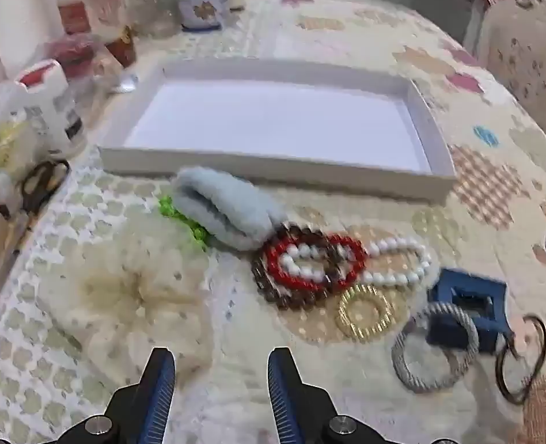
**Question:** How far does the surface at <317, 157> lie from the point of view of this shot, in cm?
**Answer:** 34.4

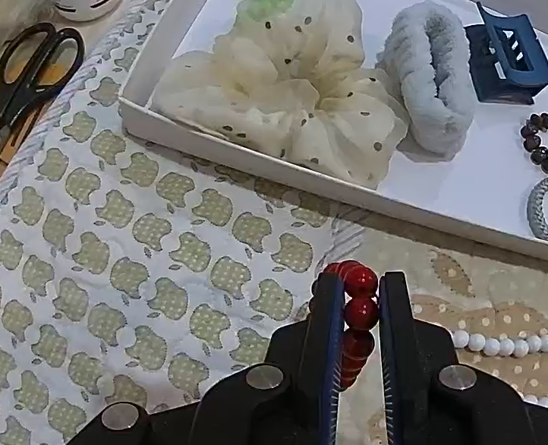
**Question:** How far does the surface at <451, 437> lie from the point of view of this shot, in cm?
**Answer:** 6.7

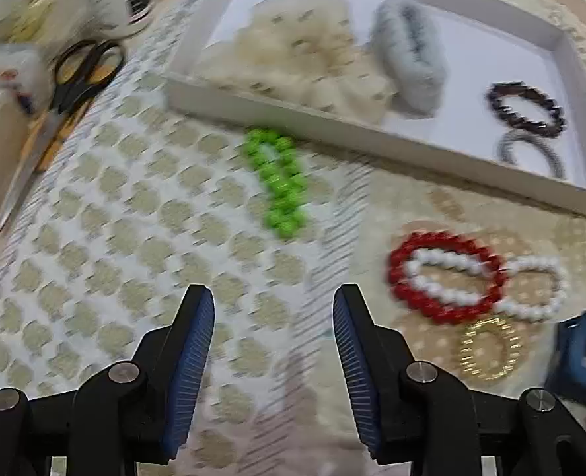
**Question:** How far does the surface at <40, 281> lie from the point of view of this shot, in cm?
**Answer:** 19.9

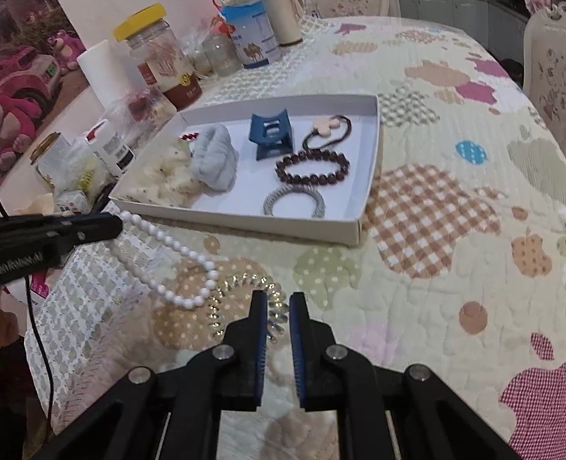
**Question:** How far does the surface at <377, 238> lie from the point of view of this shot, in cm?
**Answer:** 22.2

